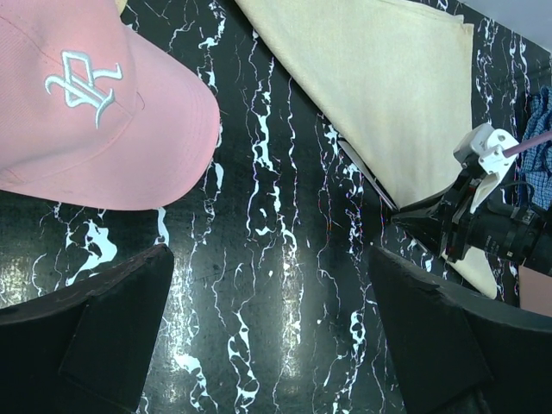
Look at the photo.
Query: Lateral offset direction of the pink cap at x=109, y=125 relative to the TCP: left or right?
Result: Left.
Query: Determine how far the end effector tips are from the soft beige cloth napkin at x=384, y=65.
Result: 421 mm.
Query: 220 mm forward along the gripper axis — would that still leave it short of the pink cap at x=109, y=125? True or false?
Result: False.
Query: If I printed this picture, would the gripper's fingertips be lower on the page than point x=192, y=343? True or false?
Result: False.
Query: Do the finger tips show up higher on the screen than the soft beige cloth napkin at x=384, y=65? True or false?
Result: False.
